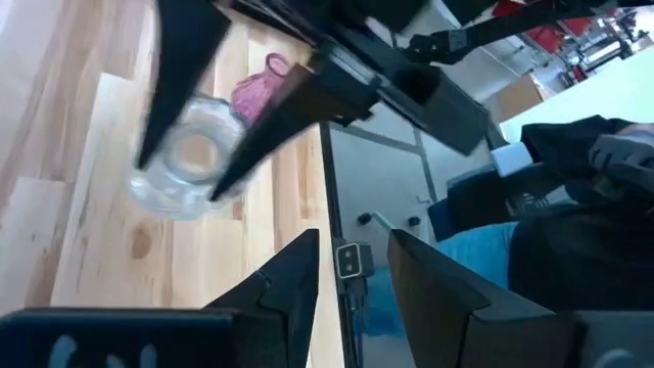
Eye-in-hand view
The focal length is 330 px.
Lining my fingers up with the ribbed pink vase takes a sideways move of 108 millimetres to the left.
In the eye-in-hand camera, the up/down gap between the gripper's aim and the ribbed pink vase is 29 millimetres up.
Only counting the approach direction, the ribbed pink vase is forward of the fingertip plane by 357 millimetres.
